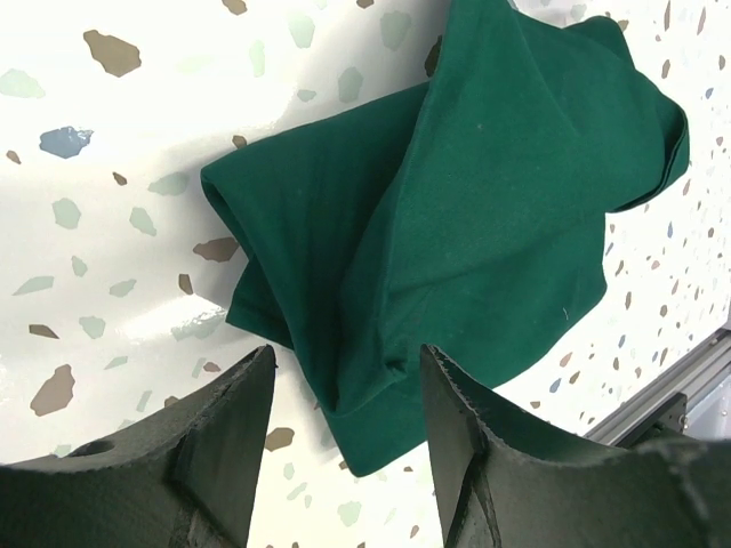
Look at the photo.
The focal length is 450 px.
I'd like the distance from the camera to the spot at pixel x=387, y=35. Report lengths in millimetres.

The camera is 242 mm from the spot at pixel x=387, y=35.

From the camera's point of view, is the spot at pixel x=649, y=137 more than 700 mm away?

Nope

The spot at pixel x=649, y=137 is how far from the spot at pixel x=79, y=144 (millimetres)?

The distance is about 316 mm.

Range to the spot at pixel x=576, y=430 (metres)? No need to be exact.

The camera is 0.46 m from the spot at pixel x=576, y=430.

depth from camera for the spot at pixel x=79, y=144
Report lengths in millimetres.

172 mm or so.

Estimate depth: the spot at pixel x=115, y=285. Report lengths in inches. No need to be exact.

7 in from the camera.

